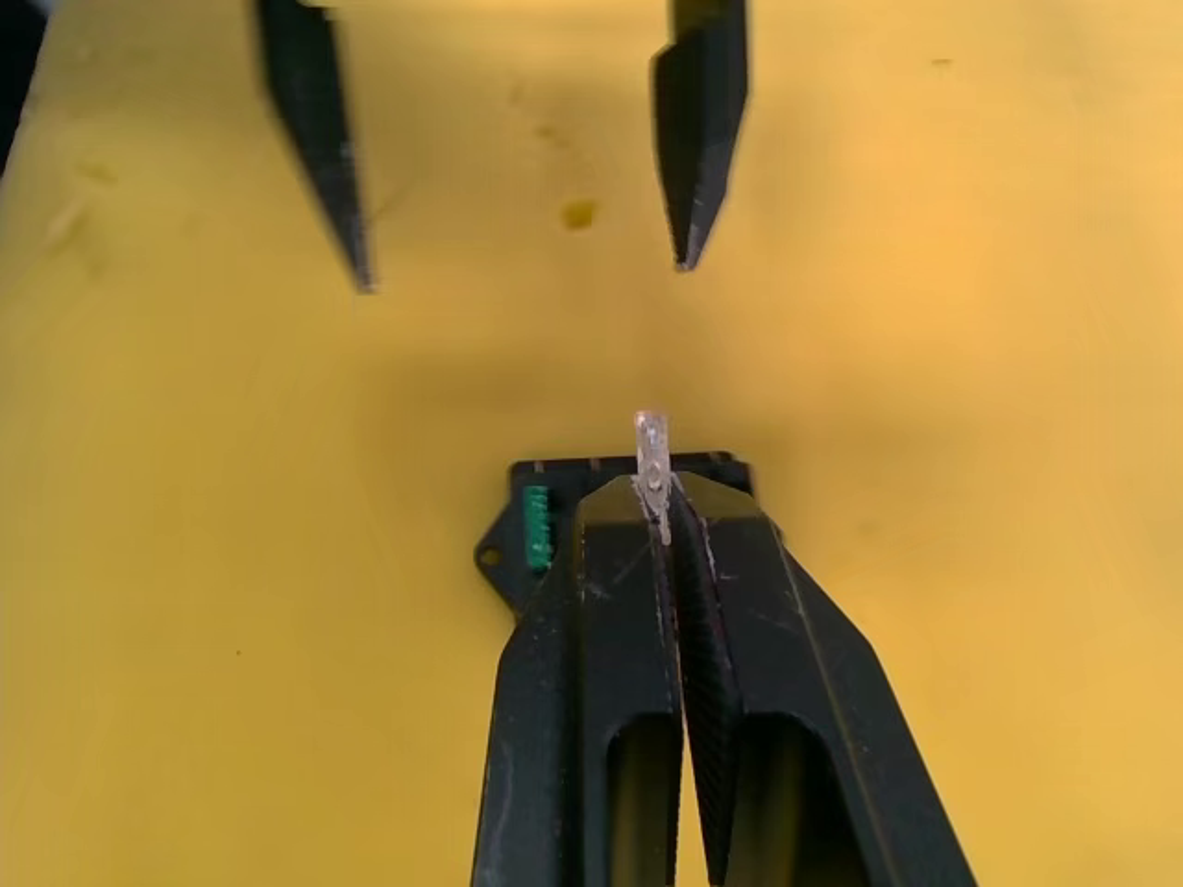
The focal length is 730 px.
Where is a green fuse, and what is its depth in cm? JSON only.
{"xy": [536, 498], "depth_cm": 18.6}
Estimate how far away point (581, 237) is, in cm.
24.0
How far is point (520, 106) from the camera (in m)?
0.253
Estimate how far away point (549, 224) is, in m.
0.240
